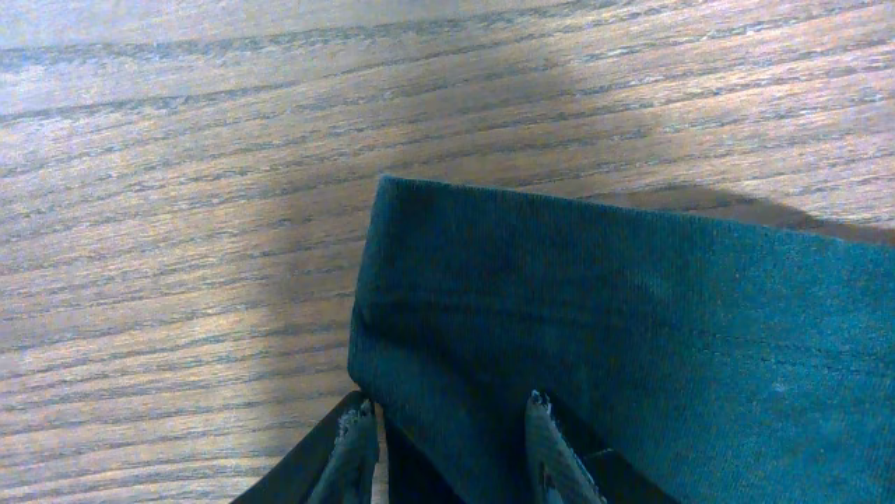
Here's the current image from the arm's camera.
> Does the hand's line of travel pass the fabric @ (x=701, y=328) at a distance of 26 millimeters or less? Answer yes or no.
No.
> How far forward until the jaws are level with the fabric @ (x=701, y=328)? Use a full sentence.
The fingertips would draw even with the fabric @ (x=701, y=328) after a forward move of 6 millimeters.
